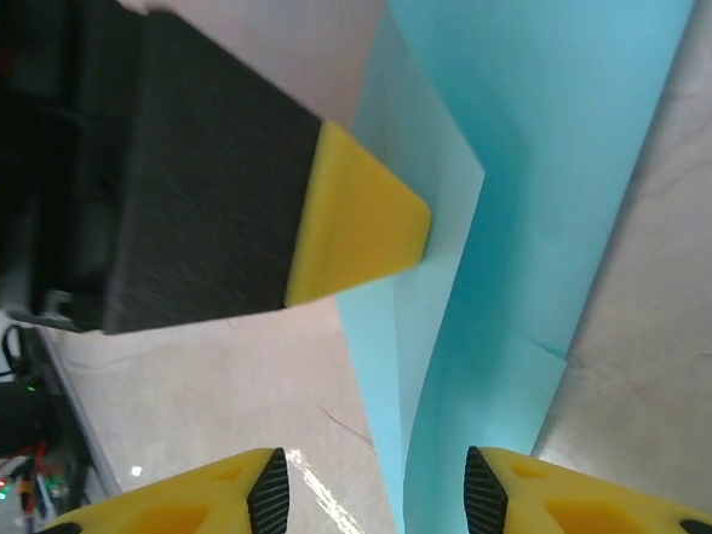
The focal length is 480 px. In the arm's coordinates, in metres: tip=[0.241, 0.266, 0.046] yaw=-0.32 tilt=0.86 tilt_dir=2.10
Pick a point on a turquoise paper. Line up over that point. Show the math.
Turquoise paper: at (550, 84)
Going straight down, the gripper lands at: (482, 432)
Gap right in the picture ≈ 0.022 m
Gap up in the picture ≈ 0.086 m
Picture right, in the arm's axes = (cos(yaw), sin(yaw)) = (cos(-0.32), sin(-0.32)) = (0.949, -0.315)
Picture up, in the arm's axes = (-sin(yaw), cos(yaw)) = (0.315, 0.949)
Move = gap right * picture right + gap up * picture up = 0.022 * (0.949, -0.315) + 0.086 * (0.315, 0.949) = (0.048, 0.075) m
New position = tip + move = (0.241, 0.266) + (0.048, 0.075) = (0.289, 0.341) m
Length of the move = sqrt(0.048^2 + 0.075^2) = 0.089 m
Lined up to begin with (within 0.02 m)? 0.089 >= 0.02, so no
